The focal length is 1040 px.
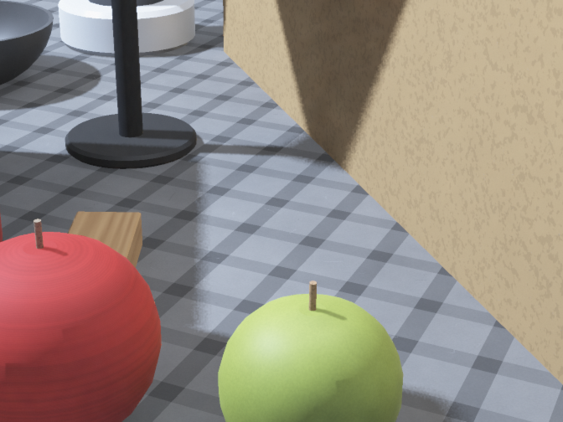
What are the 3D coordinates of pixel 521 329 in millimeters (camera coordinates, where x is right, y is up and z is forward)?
(102, -50, 441)

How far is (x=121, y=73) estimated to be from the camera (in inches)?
24.52

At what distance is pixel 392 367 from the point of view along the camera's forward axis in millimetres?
348

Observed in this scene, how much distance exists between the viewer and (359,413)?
0.335 m

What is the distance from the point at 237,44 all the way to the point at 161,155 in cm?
21.0

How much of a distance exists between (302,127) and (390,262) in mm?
191

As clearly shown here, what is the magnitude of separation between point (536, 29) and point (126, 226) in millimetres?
214

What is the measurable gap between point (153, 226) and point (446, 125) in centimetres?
16.3

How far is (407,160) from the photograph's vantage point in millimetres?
530

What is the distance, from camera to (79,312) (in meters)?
0.341

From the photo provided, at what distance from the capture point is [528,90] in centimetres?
41.2

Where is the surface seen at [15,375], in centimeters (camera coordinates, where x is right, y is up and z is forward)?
(-8.5, -5.3, 33.5)

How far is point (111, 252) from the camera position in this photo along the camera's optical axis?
370 mm

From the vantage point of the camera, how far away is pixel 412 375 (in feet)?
1.380

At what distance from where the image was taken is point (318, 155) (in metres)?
0.638

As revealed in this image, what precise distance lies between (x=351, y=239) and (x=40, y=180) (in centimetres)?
18.9

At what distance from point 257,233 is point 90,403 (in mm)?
207

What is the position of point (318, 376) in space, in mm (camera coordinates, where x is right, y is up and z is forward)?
(12, -53, 332)
